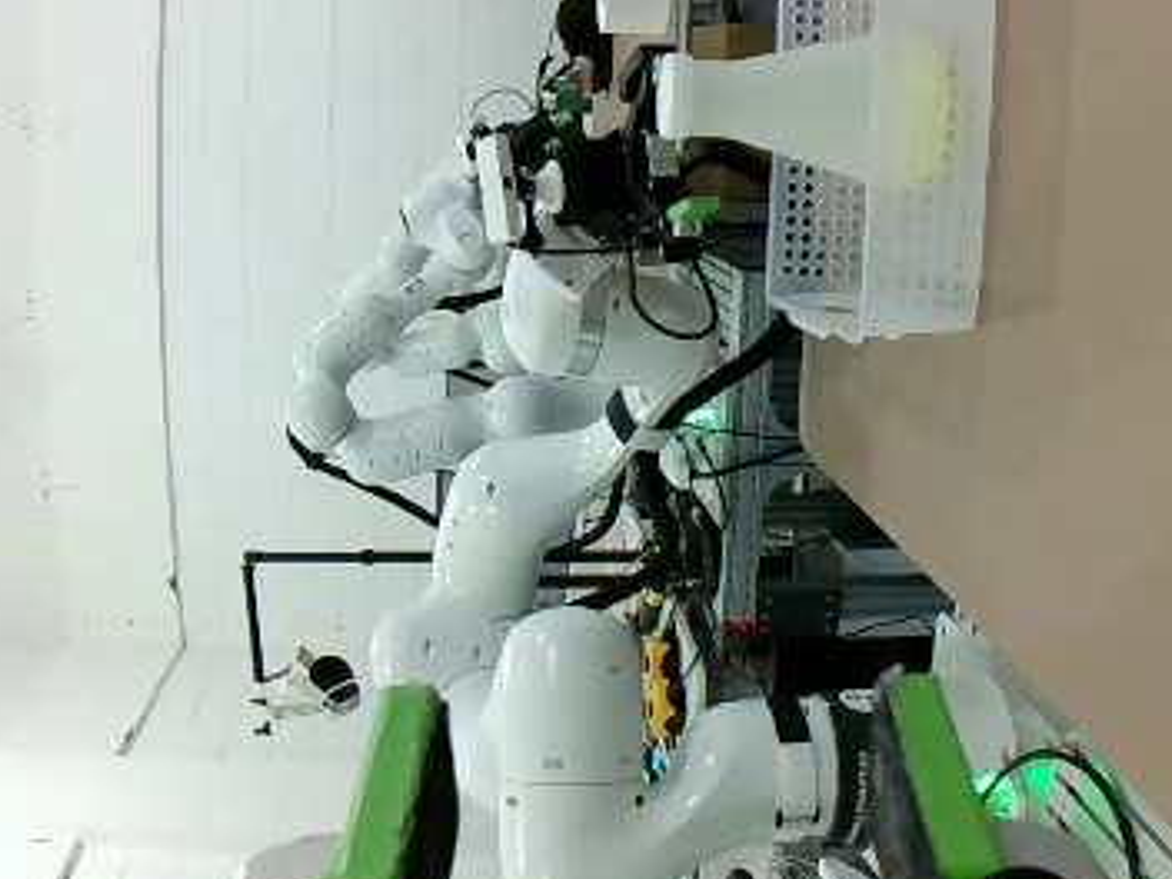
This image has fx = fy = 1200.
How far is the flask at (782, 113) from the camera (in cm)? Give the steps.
True span ≈ 17.5 cm
Endpoints: (660, 113), (950, 113)
Span in pixels = 950 - 660 = 290 px
Distance = focal length · true span / span in pixels = 1200 · 17.5 / 290 = 72.4 cm
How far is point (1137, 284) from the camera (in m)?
0.50
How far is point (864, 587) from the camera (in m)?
2.12
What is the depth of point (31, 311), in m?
4.48
